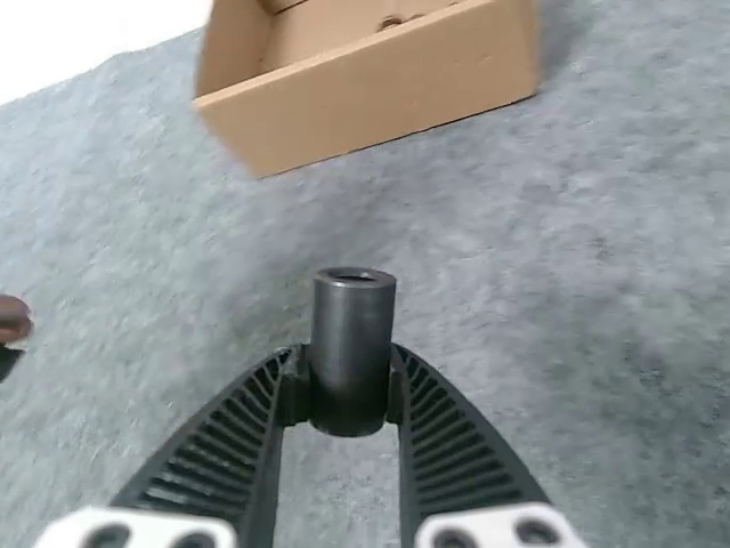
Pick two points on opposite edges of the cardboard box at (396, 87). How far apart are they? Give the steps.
Real size ≈ 19.8 cm
Opposite edges: (196, 87), (536, 87)
Size in the image = 536 - 196 = 340 px
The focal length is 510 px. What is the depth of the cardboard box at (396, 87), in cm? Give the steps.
Depth = focal length × real size / size in the image = 510 × 19.8 / 340 = 29.7 cm
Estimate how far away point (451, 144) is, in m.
0.298
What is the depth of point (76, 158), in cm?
43.8
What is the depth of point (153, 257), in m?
0.344
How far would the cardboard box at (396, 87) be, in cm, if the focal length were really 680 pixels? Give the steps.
Depth = focal length × real size / size in the image = 680 × 19.8 / 340 = 39.6 cm
